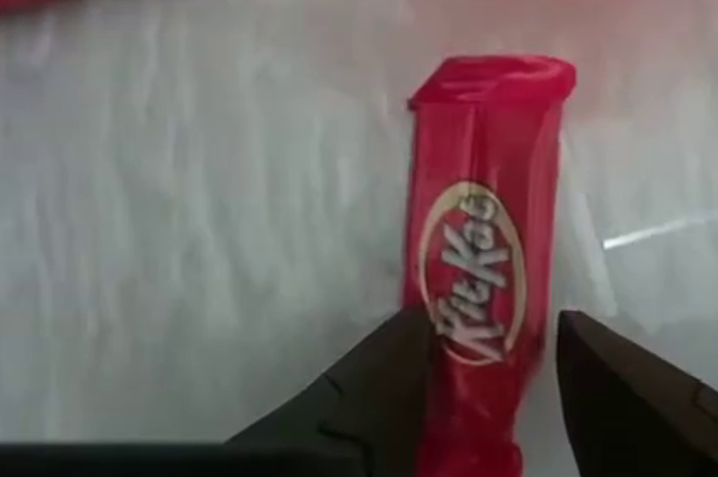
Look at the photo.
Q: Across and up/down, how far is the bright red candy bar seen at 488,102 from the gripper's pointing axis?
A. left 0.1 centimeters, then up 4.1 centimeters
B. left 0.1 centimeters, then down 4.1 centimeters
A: A
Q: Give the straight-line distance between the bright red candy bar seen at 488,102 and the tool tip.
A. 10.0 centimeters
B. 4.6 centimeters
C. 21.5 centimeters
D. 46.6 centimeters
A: B
